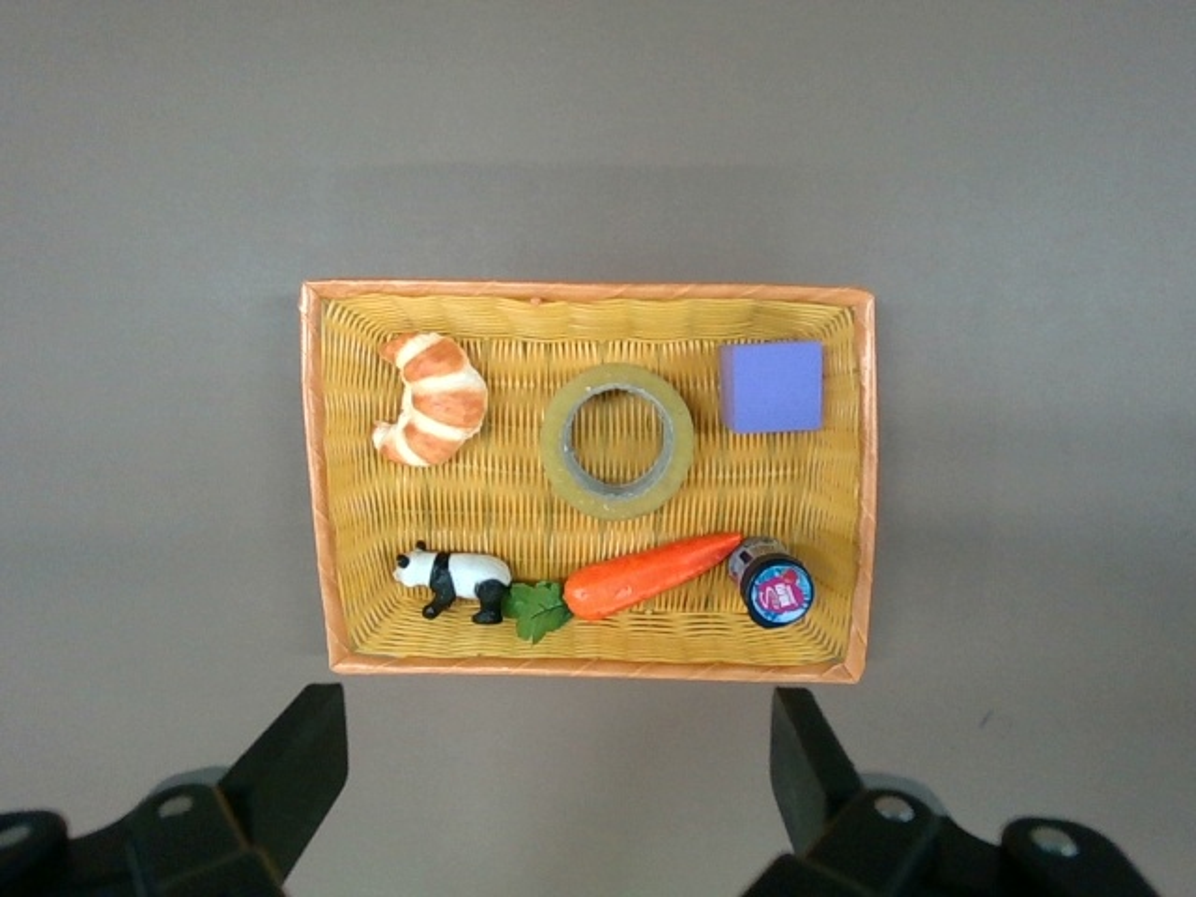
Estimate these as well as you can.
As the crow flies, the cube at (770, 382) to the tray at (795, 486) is 0.109 m.
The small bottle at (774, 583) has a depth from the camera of 0.494 m.
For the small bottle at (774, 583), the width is 0.045 m.
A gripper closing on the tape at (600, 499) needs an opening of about 0.109 m.
